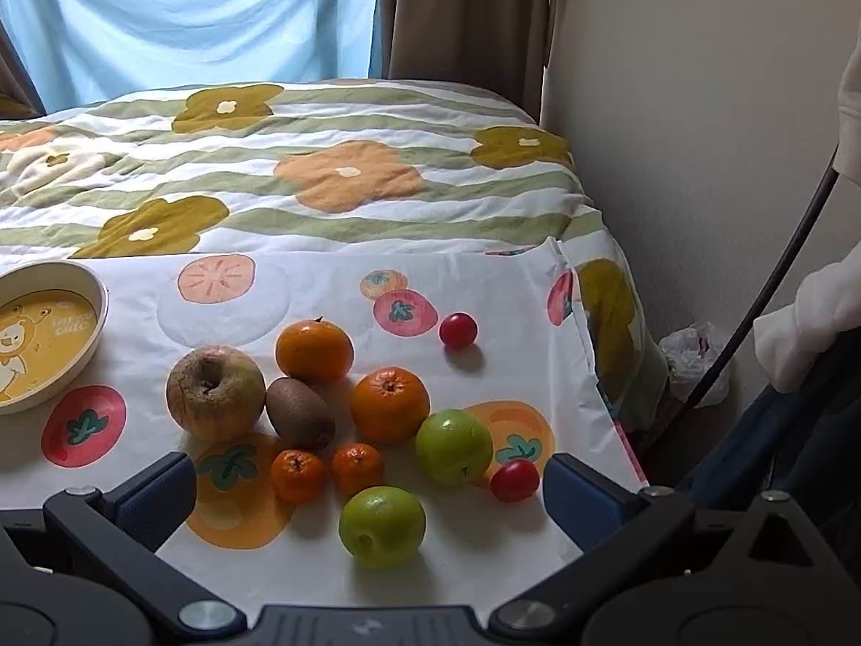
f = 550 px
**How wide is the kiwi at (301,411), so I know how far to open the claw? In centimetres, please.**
About 4.2 cm

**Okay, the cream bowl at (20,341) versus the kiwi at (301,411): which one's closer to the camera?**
The kiwi

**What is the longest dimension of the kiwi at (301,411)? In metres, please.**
About 0.060 m

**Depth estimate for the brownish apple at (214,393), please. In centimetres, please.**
About 36.5 cm

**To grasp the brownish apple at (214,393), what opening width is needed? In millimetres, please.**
About 71 mm

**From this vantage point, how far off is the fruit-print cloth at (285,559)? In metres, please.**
About 0.333 m

